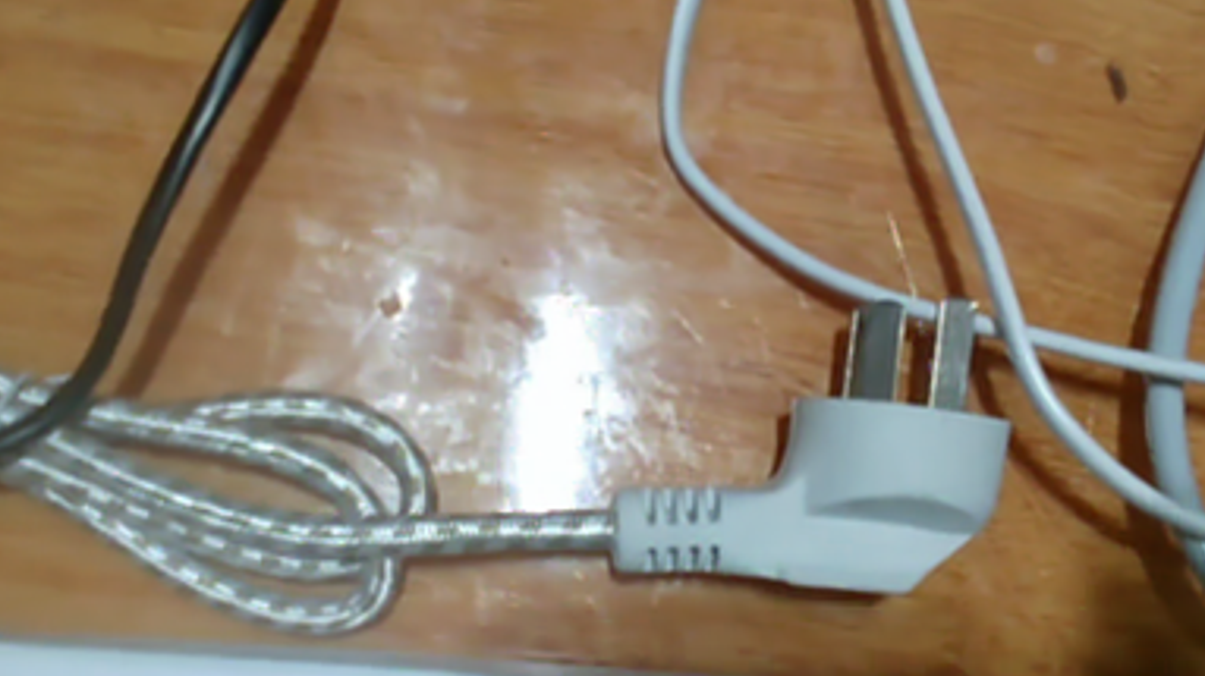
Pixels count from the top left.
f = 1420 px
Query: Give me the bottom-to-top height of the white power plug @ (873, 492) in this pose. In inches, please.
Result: 1.3 inches
